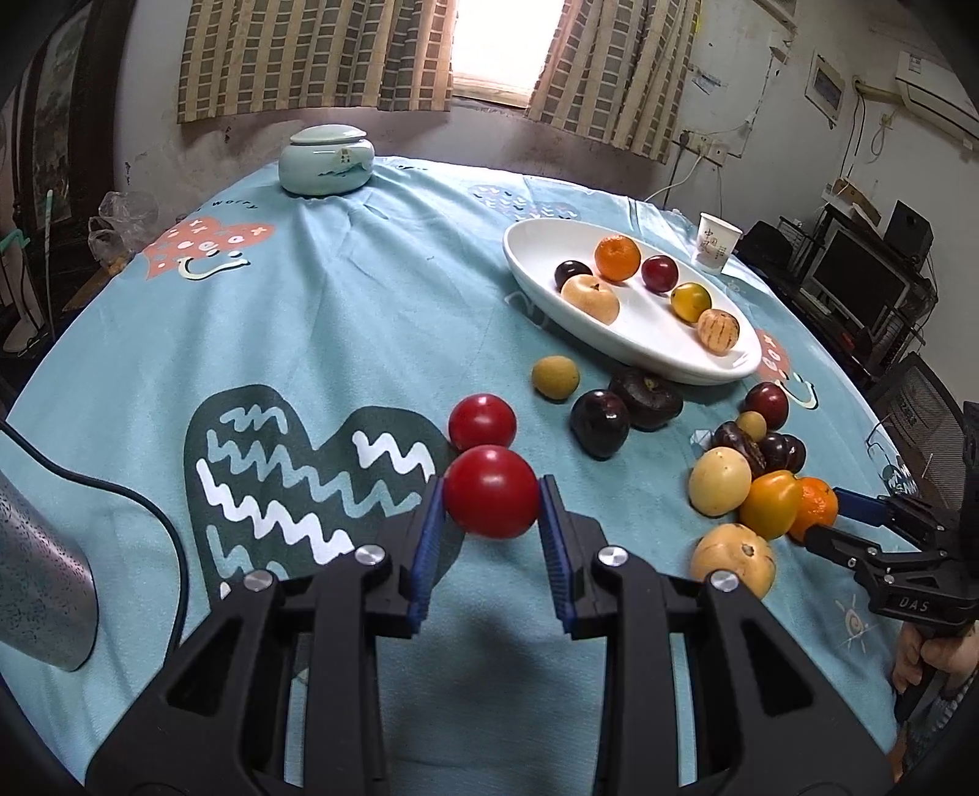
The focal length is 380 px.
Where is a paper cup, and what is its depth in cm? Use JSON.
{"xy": [719, 236], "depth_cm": 44.8}
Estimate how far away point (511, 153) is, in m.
0.992
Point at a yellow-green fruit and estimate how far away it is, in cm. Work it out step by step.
Pixel: (555, 377)
Edge pixels: (532, 378), (579, 378)
Size in pixels = 579 - 532 = 47 px
Actual size: about 2.8 cm
Distance = focal length * actual size / size in pixels = 380 * 2.8 / 47 = 22.6 cm
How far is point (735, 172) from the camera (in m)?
1.027
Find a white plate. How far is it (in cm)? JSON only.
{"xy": [643, 310], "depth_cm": 32.4}
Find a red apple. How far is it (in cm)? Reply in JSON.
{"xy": [766, 399], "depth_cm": 22.8}
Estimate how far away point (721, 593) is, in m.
0.060
